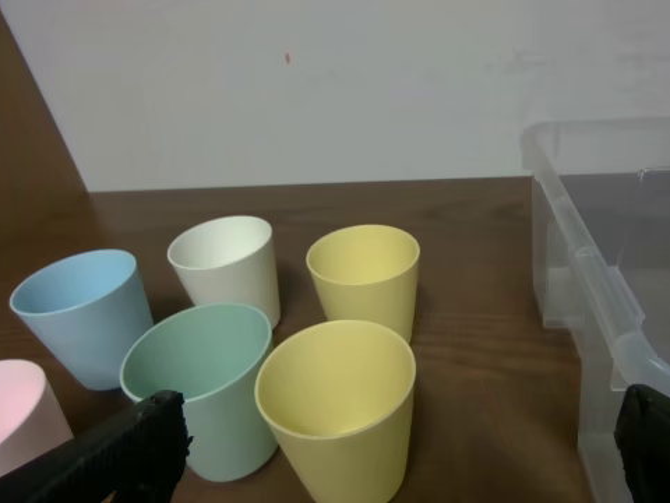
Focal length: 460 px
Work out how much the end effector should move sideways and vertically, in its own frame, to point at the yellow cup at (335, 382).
Left: 3.1 cm / down: 10.6 cm.

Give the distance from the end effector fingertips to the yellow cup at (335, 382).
16.8 cm.

